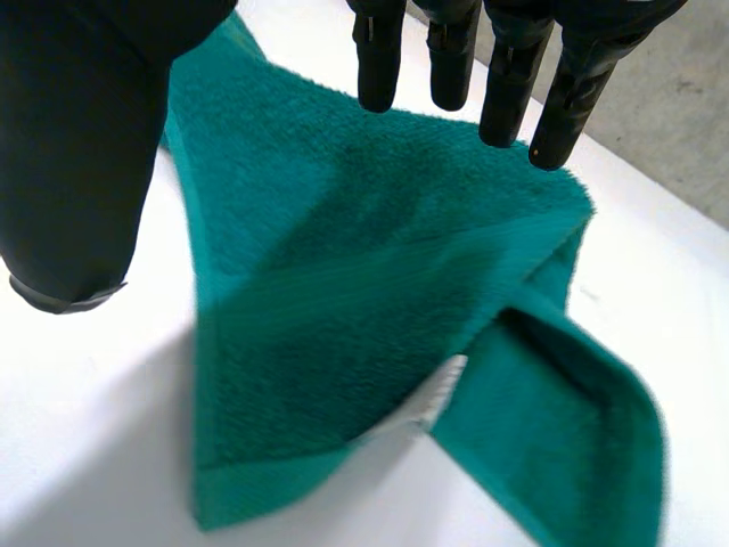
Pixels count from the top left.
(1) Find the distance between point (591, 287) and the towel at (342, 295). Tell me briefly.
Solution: Approximately 216 mm.
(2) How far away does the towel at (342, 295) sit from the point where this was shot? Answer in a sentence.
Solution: The towel at (342, 295) sits about 215 mm away.
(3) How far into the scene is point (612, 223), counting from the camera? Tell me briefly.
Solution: Around 431 mm.
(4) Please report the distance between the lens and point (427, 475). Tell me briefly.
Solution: Approximately 181 mm.
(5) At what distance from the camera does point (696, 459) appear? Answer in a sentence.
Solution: Point (696, 459) sits about 253 mm away.
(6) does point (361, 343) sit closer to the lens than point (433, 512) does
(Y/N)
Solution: N.
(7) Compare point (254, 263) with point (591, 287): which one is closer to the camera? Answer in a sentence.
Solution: Point (254, 263) is closest.
